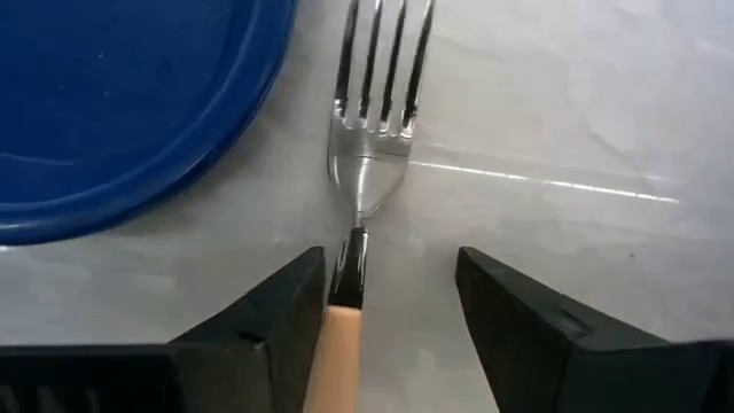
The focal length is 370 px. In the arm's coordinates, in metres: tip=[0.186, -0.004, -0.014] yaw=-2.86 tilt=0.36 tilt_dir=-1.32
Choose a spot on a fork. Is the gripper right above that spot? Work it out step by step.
Fork: at (369, 149)
Going straight down, the gripper lands at: (400, 268)
Gap right in the image ≈ -0.009 m
Gap up in the image ≈ 0.035 m
Image right, in the arm's axes = (cos(yaw), sin(yaw)) = (cos(-2.86), sin(-2.86)) = (-0.961, -0.278)
Image up, in the arm's axes = (-sin(yaw), cos(yaw)) = (0.278, -0.961)
Move = gap right * image right + gap up * image up = -0.009 * (-0.961, -0.278) + 0.035 * (0.278, -0.961) = (0.018, -0.031) m
New position = tip + move = (0.186, -0.004) + (0.018, -0.031) = (0.204, -0.035) m
Distance to move = sqrt(0.018^2 + (-0.031)^2) = 0.036 m
Lined up (within 0.02 m)? 0.036 >= 0.02, so no
